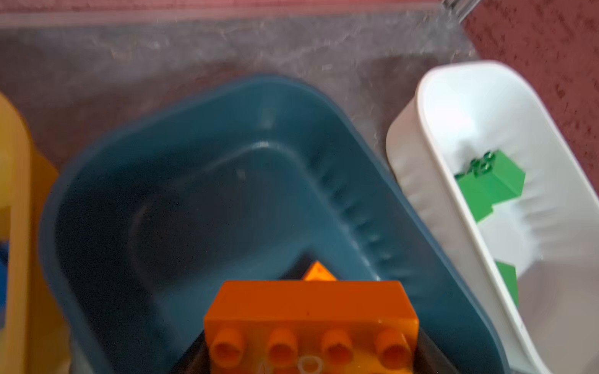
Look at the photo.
The white tub seen at (x=580, y=278) to the spot at pixel (x=564, y=195), how far?
Answer:
8 centimetres.
Which of the white tub seen at (x=580, y=278) and the spot at pixel (x=422, y=97) is the camera farther from?
Answer:
The white tub seen at (x=580, y=278).
What's the z-distance of the dark teal tub seen at (x=199, y=183) from the camera?
Answer:
19 centimetres.
Please tell me the depth of the spot at pixel (x=286, y=8) as seen from the camera.
Answer:
29 centimetres.
Compared with the spot at pixel (x=160, y=39), is the spot at pixel (x=436, y=110) farther from the camera?
Answer:
Yep.
Depth order question: does the spot at pixel (x=564, y=195) come after the spot at pixel (x=335, y=173) going away from the camera?
Answer:
Yep.
What distance separates the spot at pixel (x=148, y=212) from the camera?
Answer:
17 centimetres.
Judging from the image, how far is the spot at pixel (x=335, y=173) from the dark teal tub seen at (x=199, y=183)?
Answer:
10 centimetres.
